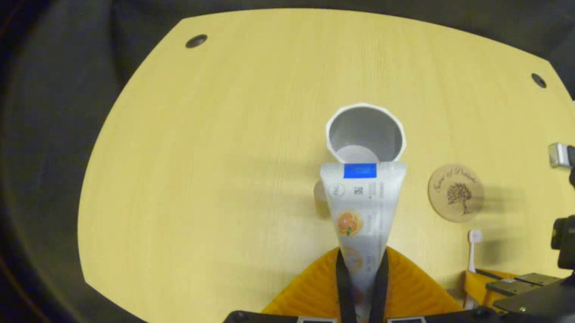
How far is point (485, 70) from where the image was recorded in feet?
1.21

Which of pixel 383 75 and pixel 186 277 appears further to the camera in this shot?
pixel 383 75

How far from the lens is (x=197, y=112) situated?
42.1cm

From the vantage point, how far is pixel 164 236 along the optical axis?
33.2 cm

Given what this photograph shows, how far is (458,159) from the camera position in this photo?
305mm

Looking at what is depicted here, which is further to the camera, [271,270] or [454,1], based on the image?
[454,1]

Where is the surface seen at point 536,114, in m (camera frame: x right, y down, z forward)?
(0.528, -0.119, 0.301)

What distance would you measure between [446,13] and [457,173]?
50.3 cm

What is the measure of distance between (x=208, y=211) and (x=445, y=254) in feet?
1.12

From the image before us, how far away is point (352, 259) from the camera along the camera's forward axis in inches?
4.54

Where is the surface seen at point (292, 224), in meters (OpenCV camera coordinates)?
(0.003, 0.094, 0.311)

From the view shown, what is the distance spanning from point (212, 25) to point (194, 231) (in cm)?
58.0

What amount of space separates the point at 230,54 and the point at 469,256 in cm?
61.4

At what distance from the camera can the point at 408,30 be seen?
0.45 meters

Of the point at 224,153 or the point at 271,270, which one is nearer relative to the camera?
the point at 271,270

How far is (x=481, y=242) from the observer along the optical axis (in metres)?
0.24

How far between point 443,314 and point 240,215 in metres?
0.30

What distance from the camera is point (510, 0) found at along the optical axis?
269 mm

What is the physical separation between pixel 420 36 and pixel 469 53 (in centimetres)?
13.5

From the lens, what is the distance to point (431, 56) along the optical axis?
40.6 cm

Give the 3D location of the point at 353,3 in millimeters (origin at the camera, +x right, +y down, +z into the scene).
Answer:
(132, -465, 483)
